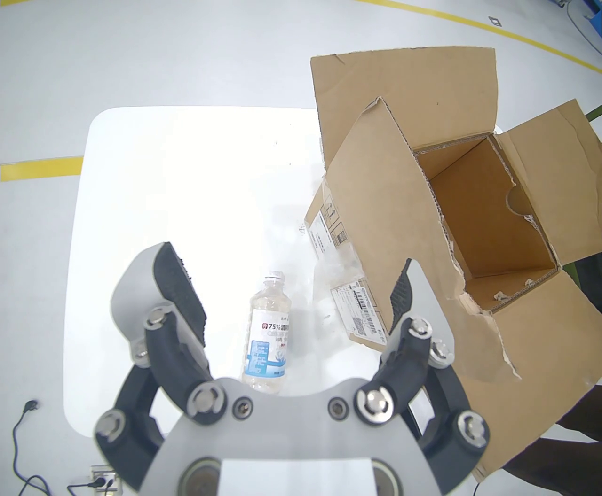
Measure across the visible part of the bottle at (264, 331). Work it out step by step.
Actual span ≈ 5.8 cm
Edge pixels: (248, 329), (287, 334)
Apparent span = √((287 − 248)² + (334 − 329)²) = 39 px
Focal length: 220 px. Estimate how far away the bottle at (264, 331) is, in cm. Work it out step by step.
Depth = focal length × actual span ÷ apparent span = 220 × 5.8 ÷ 39 = 32.7 cm
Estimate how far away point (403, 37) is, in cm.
159.1
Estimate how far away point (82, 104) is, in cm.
106.8
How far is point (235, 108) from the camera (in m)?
0.470
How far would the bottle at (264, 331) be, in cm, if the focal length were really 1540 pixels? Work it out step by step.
Depth = focal length × actual span ÷ apparent span = 1540 × 5.8 ÷ 39 = 229.0 cm
